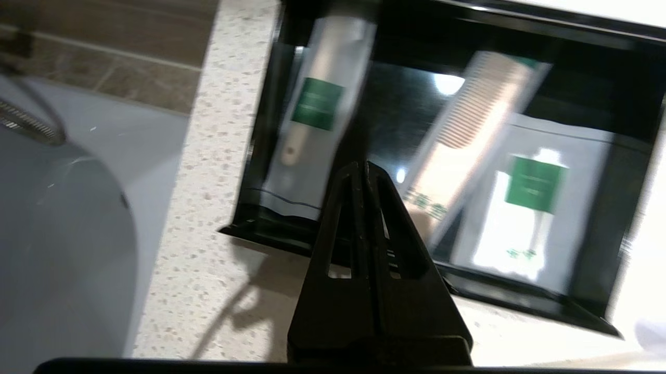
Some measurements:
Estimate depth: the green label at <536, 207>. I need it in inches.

around 7.8 inches

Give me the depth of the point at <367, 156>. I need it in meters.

around 0.217 meters

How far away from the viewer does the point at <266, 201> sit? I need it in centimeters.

around 21.9 centimeters

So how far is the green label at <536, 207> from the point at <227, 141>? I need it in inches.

around 8.0 inches

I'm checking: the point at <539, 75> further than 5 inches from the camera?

yes

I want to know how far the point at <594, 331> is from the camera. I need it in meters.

around 0.169 meters

